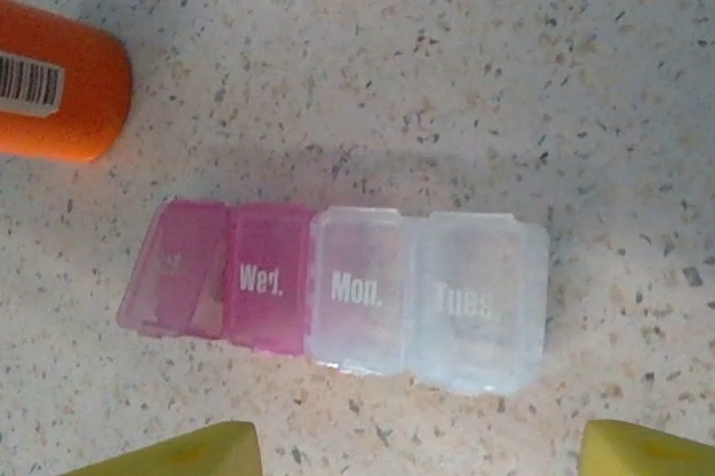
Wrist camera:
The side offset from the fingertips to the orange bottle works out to 12cm left.
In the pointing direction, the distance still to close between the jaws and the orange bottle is 12cm.
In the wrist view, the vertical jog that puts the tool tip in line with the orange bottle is 3cm up.
